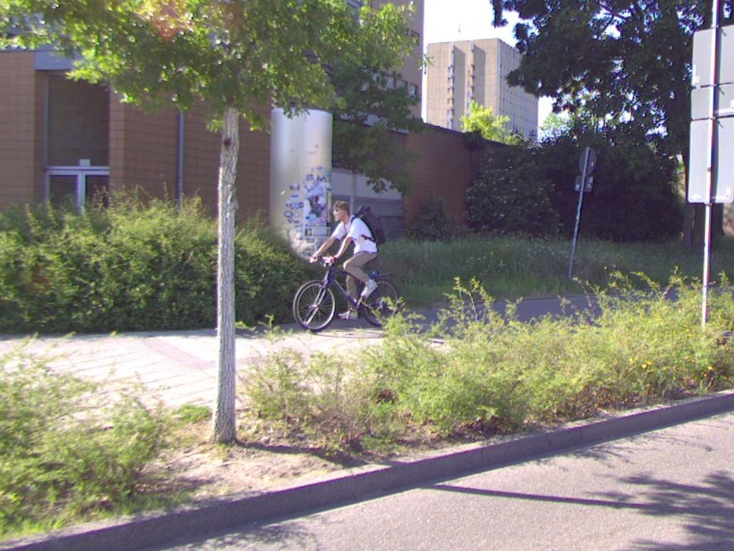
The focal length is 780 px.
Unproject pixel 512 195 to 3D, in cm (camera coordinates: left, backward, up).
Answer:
(-590, -3077, 312)

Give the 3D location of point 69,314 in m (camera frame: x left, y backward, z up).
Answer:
(3.53, -9.98, -0.44)

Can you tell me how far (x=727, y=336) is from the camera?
8.35 metres

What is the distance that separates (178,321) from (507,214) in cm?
2226

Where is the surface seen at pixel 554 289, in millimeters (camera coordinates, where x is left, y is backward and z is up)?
(-3755, -15173, -268)

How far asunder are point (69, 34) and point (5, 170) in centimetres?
1581

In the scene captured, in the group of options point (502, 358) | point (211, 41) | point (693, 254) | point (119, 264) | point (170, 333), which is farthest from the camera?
point (693, 254)

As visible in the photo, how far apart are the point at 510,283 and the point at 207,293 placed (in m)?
6.50

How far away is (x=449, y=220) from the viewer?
91.8 ft

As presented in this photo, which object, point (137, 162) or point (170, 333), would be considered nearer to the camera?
point (170, 333)

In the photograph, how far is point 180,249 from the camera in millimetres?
10779

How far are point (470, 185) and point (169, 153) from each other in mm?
15737

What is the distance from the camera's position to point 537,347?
7094mm

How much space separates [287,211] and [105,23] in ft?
23.5

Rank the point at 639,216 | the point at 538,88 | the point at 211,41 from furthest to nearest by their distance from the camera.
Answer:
the point at 538,88
the point at 639,216
the point at 211,41

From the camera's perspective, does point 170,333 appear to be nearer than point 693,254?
Yes

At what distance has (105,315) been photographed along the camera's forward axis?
10.0 meters

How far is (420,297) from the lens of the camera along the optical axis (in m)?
12.9

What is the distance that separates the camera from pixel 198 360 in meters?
8.21

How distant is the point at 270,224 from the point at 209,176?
8146 millimetres

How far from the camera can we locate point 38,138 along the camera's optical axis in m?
19.0

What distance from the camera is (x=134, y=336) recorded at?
31.2 feet

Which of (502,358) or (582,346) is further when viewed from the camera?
(582,346)
